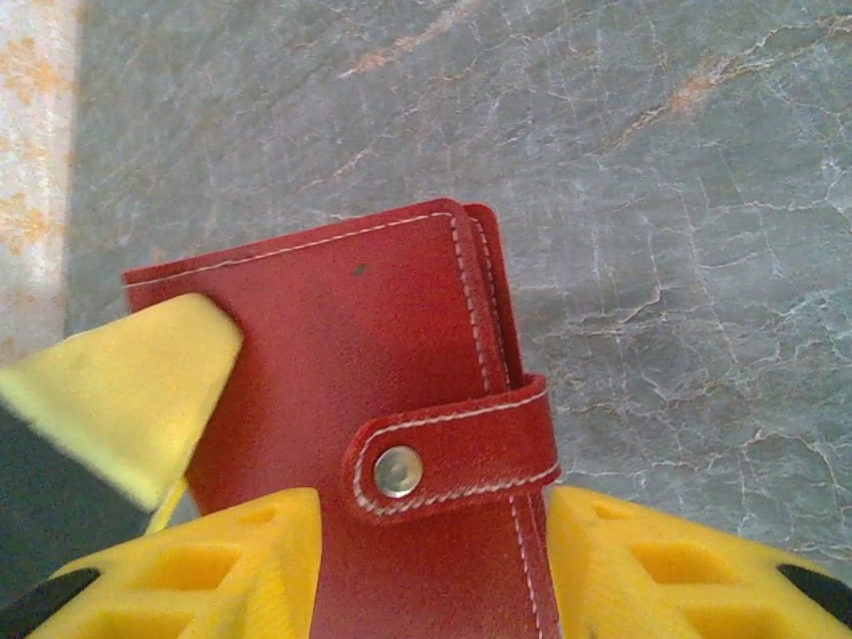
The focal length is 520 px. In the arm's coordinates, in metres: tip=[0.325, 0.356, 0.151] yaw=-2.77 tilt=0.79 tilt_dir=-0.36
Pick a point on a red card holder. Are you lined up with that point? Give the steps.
Red card holder: at (377, 322)
Spot straight below the gripper: (459, 499)
Error right in the picture: about -0.017 m
Error up in the picture: about 0.033 m
Picture right, in the arm's axes = (cos(yaw), sin(yaw)) = (cos(-2.77), sin(-2.77)) = (-0.932, -0.363)
Picture up, in the arm's axes = (-sin(yaw), cos(yaw)) = (0.363, -0.932)
Move = error right * picture right + error up * picture up = -0.017 * (-0.932, -0.363) + 0.033 * (0.363, -0.932) = (0.028, -0.025) m
Target = tip + move = (0.325, 0.356) + (0.028, -0.025) = (0.353, 0.331) m
Distance to move = sqrt(0.028^2 + (-0.025)^2) = 0.038 m
Lined up (within 0.02 m)? 0.038 >= 0.02, so no
